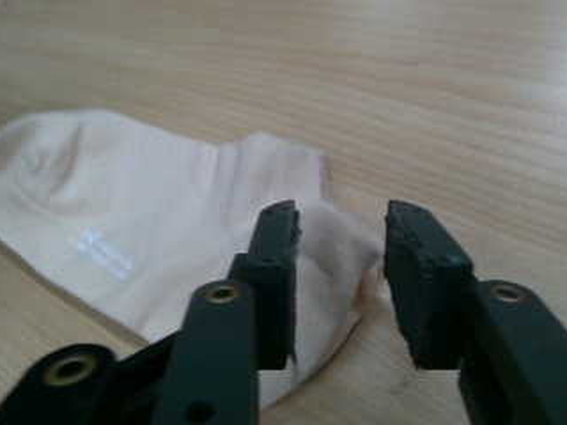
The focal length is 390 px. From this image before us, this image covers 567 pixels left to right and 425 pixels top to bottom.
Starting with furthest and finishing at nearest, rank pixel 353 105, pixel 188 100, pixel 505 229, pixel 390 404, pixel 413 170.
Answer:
pixel 188 100, pixel 353 105, pixel 413 170, pixel 505 229, pixel 390 404

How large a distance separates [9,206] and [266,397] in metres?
0.162

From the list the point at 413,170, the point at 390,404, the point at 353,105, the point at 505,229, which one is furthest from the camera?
the point at 353,105

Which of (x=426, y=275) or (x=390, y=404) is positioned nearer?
(x=426, y=275)

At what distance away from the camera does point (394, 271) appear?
0.295 feet

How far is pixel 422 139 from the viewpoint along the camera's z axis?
0.535ft

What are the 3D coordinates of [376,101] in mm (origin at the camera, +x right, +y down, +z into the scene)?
(45, -53, 182)

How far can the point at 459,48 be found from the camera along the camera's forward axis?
0.622ft

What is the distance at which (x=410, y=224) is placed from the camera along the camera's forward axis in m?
0.085

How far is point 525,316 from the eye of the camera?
61mm

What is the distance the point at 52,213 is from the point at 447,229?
175 millimetres

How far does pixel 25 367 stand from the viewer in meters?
0.148

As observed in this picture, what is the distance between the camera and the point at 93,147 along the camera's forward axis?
0.198 metres

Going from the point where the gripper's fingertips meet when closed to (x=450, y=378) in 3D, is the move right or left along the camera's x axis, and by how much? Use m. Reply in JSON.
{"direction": "right", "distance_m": 0.032}

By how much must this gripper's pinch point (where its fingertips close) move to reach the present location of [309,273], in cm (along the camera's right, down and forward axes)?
(-0.9, 1.3, 0.8)

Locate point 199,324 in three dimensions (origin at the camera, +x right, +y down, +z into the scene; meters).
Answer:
(-0.013, 0.018, 0.062)

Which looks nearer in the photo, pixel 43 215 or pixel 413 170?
pixel 413 170

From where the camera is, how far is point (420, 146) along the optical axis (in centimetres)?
16.1

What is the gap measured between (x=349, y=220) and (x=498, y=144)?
7.6cm

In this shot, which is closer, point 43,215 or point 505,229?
point 505,229

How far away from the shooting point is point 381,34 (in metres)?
0.212

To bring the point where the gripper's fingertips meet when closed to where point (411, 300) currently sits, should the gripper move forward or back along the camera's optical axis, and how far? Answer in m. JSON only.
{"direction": "back", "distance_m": 0.032}

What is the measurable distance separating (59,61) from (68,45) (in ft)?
0.061

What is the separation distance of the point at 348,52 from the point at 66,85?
18.3cm

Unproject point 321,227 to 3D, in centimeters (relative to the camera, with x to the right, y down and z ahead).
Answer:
(1.3, 0.5, 12.8)

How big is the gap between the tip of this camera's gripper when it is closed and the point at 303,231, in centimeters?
2.0
